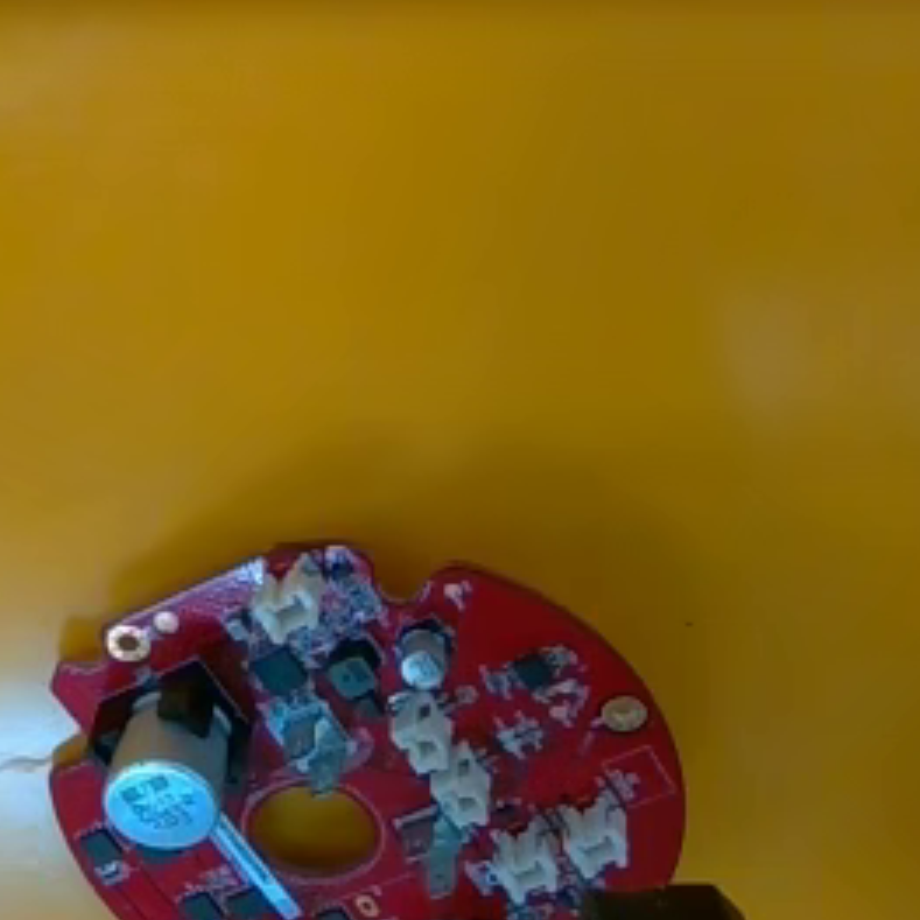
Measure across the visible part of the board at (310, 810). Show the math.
Physical span ≈ 9.2 cm
Opposite edges: (51, 780), (680, 855)
Span in the image = √((680 - 51)² + (855 - 780)²) = 633 px
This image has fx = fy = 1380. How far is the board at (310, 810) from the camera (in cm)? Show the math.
Depth = focal length · physical span / span in the image = 1380 · 9.2 / 633 = 20.1 cm
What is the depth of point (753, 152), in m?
0.18
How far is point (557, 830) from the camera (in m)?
0.20
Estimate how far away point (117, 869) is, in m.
0.21
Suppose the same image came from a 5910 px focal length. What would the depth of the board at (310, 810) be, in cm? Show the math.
Depth = focal length · physical span / span in the image = 5910 · 9.2 / 633 = 85.9 cm
